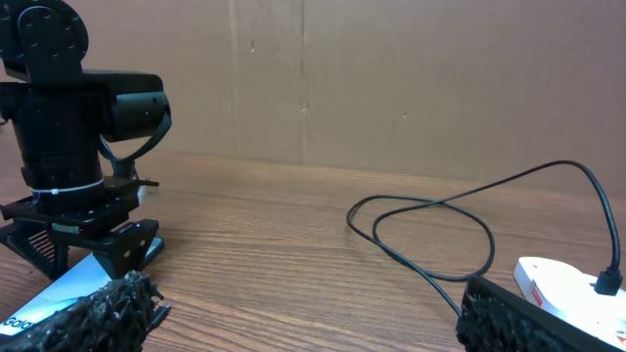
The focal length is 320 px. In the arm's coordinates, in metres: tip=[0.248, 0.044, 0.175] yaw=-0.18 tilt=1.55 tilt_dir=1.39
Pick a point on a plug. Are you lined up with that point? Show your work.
Plug: pixel (609, 278)
Going straight down, the gripper lands: below the picture
Offset right in the picture ≈ 0.268 m
Offset up in the picture ≈ 0.145 m
Picture right, in the arm's axes = (cos(yaw), sin(yaw)) = (cos(-0.18), sin(-0.18)) = (0.984, -0.179)
Picture up, in the arm's axes = (-sin(yaw), cos(yaw)) = (0.179, 0.984)
Move = offset right * picture right + offset up * picture up = 0.268 * (0.984, -0.179) + 0.145 * (0.179, 0.984) = (0.290, 0.095) m
New position = tip + move = (0.248, 0.044) + (0.290, 0.095) = (0.538, 0.139) m
Length of the move = sqrt(0.290^2 + 0.095^2) = 0.305 m
Lined up (within 0.02 m)? 0.305 >= 0.02, so no
